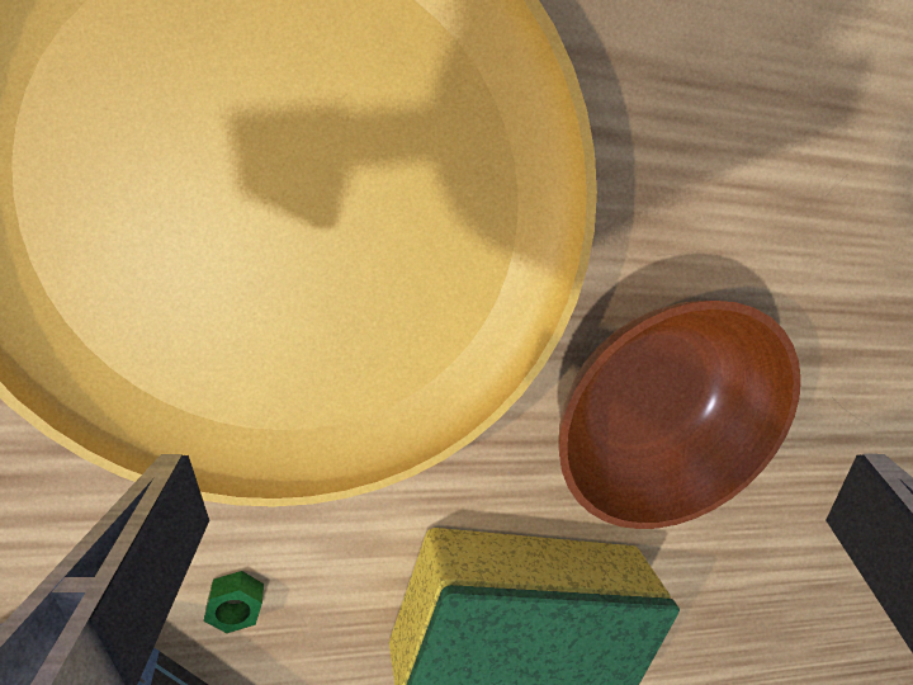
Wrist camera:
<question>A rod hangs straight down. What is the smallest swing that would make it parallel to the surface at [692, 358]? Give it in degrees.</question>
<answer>89</answer>
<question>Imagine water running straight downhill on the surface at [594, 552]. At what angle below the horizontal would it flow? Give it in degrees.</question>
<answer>90</answer>
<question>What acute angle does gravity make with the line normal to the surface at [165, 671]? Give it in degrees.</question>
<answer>90</answer>
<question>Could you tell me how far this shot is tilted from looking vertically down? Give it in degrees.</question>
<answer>27</answer>
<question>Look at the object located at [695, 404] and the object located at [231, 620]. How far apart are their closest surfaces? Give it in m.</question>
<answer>0.124</answer>
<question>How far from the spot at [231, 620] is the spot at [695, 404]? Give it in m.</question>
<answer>0.202</answer>
